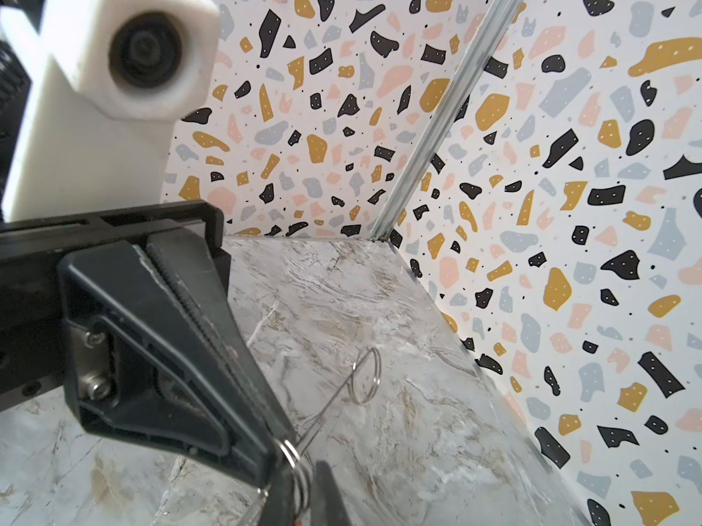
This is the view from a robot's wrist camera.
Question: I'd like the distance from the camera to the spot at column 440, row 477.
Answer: 0.499 meters

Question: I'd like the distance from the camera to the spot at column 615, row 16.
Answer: 0.581 meters

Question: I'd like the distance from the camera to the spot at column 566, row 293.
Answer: 0.624 meters

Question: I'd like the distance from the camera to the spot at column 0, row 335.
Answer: 0.091 meters

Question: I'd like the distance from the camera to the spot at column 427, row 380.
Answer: 0.619 meters

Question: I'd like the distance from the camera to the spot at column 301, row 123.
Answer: 0.666 meters

